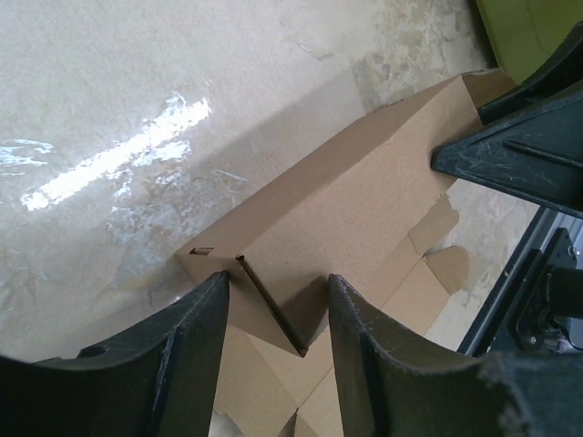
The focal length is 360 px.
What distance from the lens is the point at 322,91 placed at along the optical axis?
269 millimetres

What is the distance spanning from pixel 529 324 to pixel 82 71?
1.664 ft

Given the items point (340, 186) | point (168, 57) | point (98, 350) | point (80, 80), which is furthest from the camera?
point (168, 57)

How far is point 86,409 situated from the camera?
51mm

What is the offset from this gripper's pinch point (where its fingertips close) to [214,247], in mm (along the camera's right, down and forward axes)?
(-30, -13, 14)

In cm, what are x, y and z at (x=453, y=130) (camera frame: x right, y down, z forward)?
(8.9, -5.2, 20.3)

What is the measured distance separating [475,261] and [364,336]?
1.166 ft

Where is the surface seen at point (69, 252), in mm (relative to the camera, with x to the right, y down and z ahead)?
(-113, 15, 175)

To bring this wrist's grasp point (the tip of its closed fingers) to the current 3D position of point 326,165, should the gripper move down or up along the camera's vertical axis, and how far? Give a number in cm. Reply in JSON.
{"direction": "up", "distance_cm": 5.5}

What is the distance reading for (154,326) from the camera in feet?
0.287

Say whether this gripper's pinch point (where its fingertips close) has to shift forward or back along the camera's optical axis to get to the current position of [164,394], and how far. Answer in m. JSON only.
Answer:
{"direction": "back", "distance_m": 0.075}

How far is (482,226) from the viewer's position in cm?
39.9

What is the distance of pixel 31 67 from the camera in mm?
167

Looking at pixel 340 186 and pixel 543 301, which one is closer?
pixel 340 186

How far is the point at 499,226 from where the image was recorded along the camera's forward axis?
16.57 inches

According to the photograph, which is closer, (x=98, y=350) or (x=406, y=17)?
(x=98, y=350)

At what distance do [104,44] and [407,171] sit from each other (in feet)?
0.564

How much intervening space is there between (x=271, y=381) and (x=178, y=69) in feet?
0.670

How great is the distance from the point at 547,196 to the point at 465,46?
279mm

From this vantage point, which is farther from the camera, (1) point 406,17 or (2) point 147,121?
(1) point 406,17

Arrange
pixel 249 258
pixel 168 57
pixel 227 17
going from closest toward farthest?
pixel 249 258, pixel 168 57, pixel 227 17

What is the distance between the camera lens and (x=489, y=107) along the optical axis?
0.218m

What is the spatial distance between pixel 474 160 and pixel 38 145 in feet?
0.716

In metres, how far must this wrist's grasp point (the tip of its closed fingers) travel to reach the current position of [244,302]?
0.018

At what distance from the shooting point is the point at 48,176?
0.559 feet

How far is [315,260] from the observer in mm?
147

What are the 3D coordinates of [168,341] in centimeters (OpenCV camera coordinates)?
(-2.9, 2.7, 7.9)
